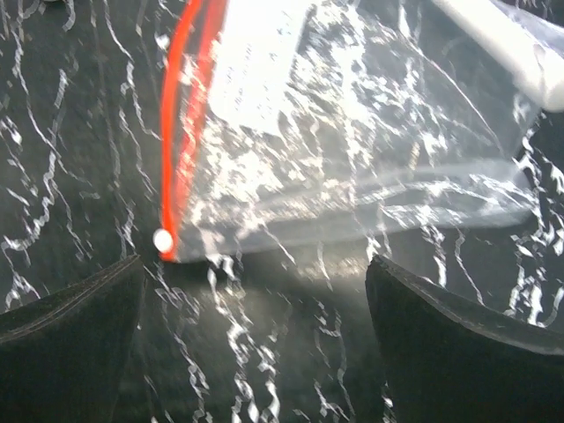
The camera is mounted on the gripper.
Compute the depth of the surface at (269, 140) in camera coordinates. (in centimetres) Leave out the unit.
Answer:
31
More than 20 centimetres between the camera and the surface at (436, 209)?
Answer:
yes
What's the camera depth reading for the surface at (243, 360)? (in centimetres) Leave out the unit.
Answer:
31
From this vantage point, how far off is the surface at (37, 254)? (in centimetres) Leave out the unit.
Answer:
28
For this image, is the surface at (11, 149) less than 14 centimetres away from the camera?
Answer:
no
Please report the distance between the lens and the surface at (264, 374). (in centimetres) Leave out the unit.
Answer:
32
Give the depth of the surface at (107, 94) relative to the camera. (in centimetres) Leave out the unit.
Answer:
28
